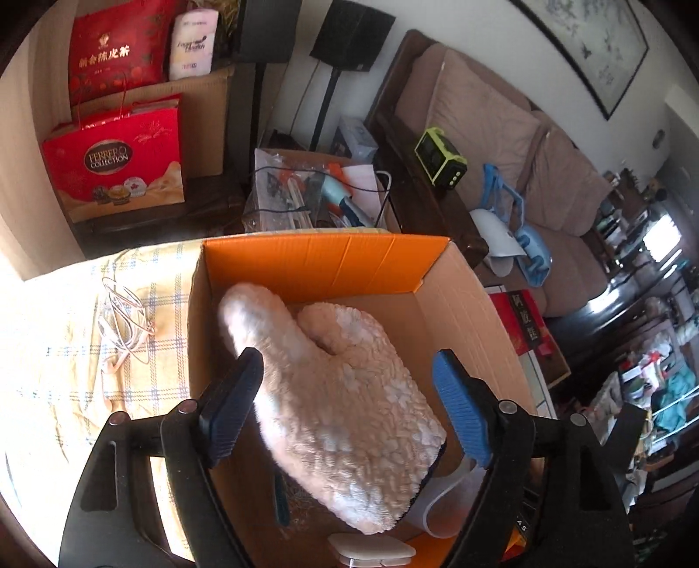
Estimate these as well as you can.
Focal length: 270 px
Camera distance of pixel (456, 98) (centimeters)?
65.4 cm
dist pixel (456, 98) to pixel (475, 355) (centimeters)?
79.5 cm
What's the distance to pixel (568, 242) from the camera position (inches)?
49.2 in
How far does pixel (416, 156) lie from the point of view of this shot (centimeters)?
61.8 cm
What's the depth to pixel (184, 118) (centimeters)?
41.7 cm
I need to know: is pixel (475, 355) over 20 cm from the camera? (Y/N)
Y
